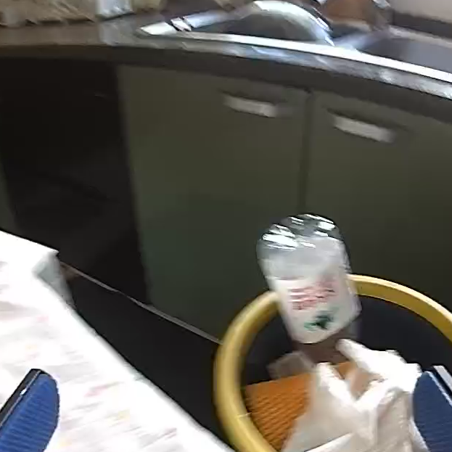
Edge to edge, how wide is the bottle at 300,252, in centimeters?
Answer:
6.3
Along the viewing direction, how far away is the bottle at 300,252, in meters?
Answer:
0.345
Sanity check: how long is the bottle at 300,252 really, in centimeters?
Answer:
11.3
